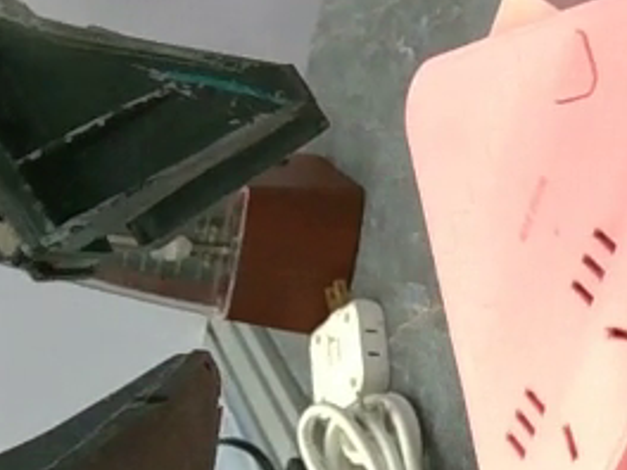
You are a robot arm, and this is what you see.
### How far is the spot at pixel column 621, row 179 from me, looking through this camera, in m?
0.198 m

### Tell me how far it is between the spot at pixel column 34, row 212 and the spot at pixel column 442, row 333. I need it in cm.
24.9 cm

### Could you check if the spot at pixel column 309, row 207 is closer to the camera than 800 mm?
yes

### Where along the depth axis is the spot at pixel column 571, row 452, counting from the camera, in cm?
21.0 cm

